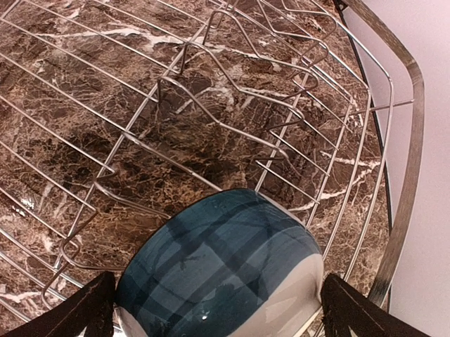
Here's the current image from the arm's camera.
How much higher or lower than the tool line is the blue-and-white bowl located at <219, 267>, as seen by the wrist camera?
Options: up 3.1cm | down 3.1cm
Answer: up 3.1cm
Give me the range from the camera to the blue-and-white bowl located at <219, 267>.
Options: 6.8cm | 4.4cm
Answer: 6.8cm
